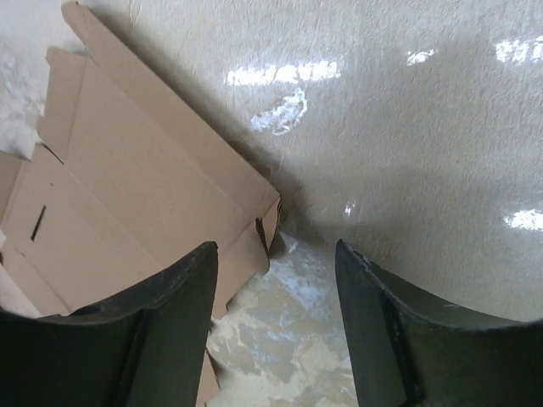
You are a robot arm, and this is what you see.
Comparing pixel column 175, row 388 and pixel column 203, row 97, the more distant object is pixel column 203, row 97.
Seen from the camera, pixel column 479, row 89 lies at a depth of 0.11 m.
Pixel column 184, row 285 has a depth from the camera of 0.10 m.
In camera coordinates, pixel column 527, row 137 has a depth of 0.11 m.
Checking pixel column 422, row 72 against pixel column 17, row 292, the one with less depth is pixel column 422, row 72.
